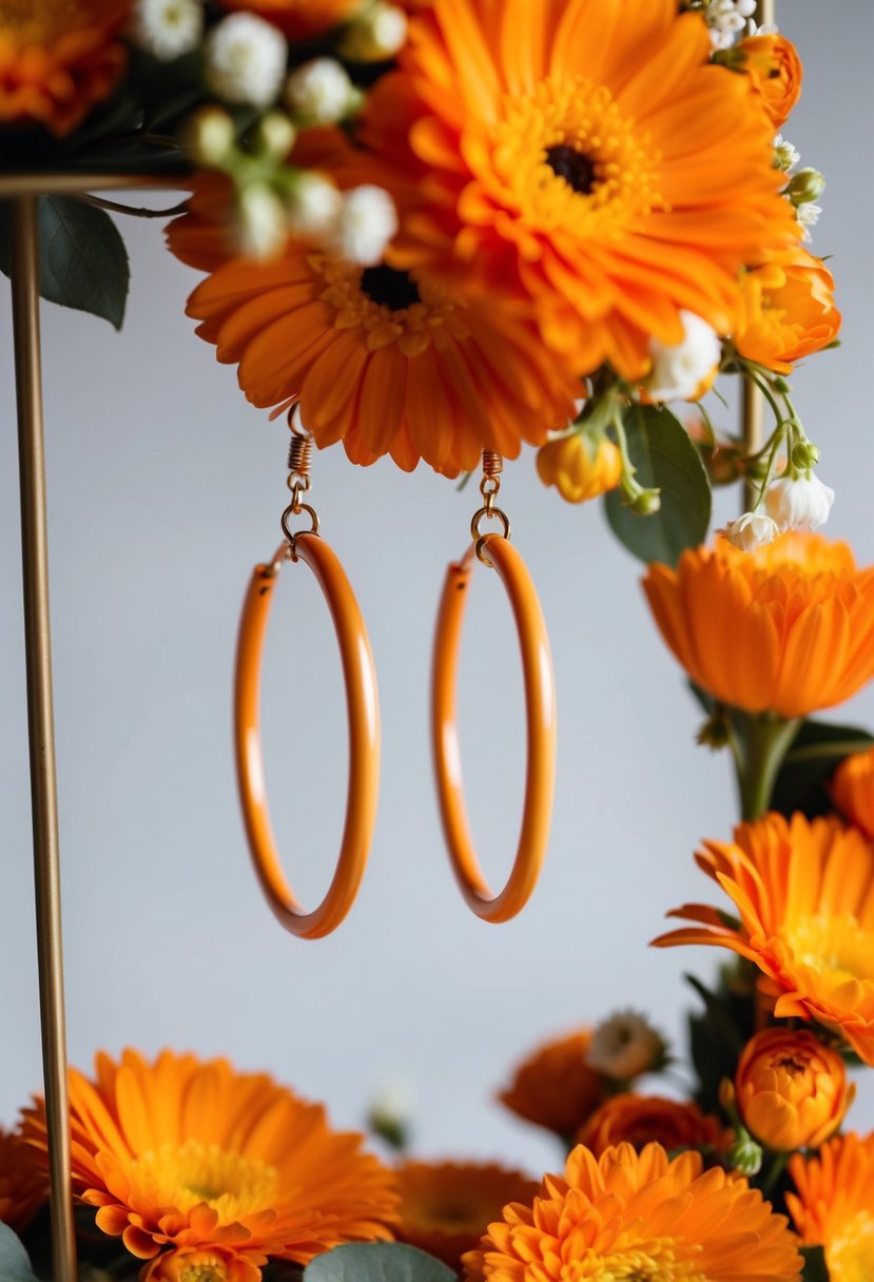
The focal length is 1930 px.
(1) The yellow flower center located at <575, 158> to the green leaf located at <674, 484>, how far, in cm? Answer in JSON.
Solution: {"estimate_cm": 7.4}
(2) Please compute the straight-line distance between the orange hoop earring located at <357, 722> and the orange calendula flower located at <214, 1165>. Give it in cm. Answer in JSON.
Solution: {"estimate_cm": 8.4}
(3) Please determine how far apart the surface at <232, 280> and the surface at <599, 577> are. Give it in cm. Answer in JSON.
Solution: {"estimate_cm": 19.0}
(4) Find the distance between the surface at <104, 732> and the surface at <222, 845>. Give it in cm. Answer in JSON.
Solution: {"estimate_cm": 4.0}
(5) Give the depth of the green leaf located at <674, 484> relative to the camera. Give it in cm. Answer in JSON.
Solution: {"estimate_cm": 31.1}
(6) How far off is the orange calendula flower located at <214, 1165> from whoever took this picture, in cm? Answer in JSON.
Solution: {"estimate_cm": 32.1}
